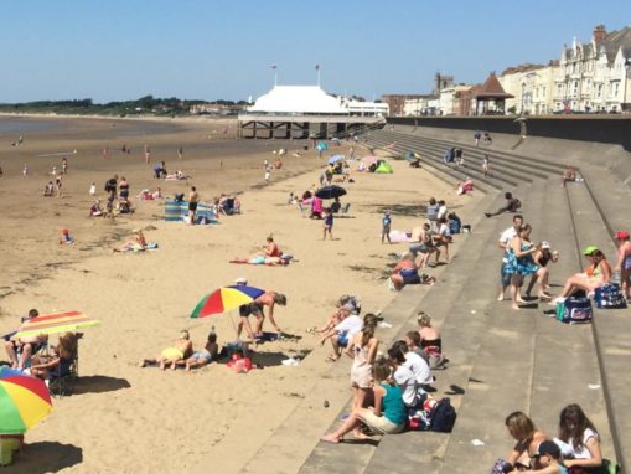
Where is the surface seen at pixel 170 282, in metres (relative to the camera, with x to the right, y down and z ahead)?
(-2.82, 0.88, 16.08)

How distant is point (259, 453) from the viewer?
7.50 meters

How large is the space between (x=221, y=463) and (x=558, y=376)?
350 cm

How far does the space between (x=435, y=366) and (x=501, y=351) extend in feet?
2.99

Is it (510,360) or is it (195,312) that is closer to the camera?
(510,360)

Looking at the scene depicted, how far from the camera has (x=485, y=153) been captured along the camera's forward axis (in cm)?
4021

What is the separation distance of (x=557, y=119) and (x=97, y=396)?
28.7 metres

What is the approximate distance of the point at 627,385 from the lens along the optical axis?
7523 mm

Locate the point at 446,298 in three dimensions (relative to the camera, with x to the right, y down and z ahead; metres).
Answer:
(2.02, 0.94, 12.85)

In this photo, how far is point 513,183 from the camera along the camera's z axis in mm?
29839

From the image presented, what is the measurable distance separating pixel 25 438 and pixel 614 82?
67486mm

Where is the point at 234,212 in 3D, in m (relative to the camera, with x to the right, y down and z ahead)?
(-2.55, -0.77, 26.29)

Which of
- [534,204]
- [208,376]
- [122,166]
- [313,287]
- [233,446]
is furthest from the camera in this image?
[122,166]

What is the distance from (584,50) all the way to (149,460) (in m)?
76.6

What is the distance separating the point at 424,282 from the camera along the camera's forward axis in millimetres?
15091

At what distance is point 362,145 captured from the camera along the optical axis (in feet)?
250

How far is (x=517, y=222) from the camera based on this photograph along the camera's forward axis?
501 inches

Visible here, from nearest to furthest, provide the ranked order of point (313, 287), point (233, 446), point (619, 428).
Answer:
point (619, 428), point (233, 446), point (313, 287)

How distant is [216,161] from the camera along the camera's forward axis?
52052 millimetres

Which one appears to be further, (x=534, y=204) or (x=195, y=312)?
(x=534, y=204)

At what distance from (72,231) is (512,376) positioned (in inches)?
643

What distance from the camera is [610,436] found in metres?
7.00

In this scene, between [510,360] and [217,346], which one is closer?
[510,360]
